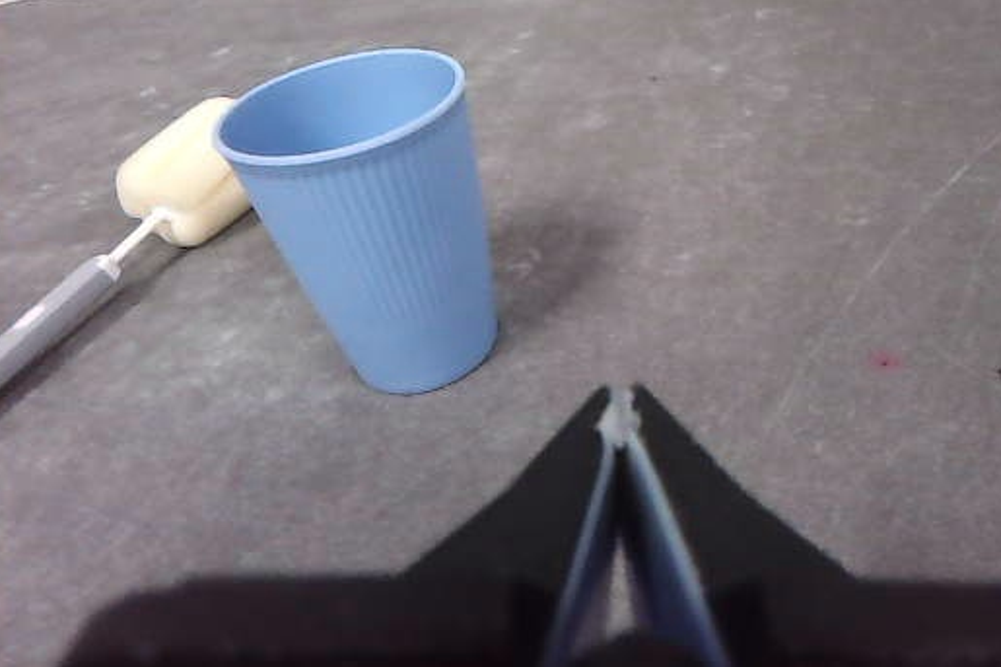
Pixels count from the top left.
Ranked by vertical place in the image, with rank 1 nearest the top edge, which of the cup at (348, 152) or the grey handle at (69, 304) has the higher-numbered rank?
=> the grey handle
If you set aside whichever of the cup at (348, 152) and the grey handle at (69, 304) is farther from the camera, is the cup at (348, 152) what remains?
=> yes
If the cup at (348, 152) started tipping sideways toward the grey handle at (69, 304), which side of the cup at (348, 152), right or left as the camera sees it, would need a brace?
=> left
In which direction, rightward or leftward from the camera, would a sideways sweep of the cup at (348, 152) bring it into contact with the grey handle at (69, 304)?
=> leftward
